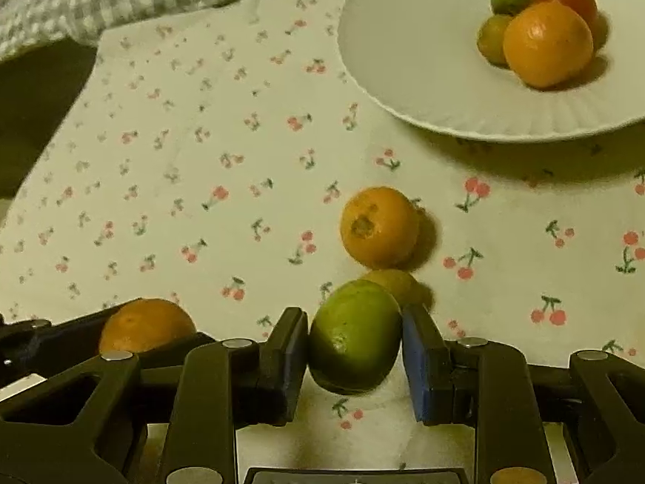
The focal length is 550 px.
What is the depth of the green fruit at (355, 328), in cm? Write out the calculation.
True span ≈ 2.8 cm
Edge pixels: (342, 393), (366, 281)
Span in pixels = √((366 − 342)² + (393 − 281)²) = 115 px
Distance = focal length × true span ÷ span in pixels = 550 × 2.8 ÷ 115 = 13.4 cm
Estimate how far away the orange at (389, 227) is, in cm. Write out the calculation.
True span ≈ 3.3 cm
Edge pixels: (340, 227), (419, 227)
Span in pixels = 419 − 340 = 79 px
Distance = focal length × true span ÷ span in pixels = 550 × 3.3 ÷ 79 = 23.0 cm
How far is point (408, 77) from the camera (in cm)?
26.8
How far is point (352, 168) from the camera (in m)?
0.284
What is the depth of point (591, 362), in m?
0.085
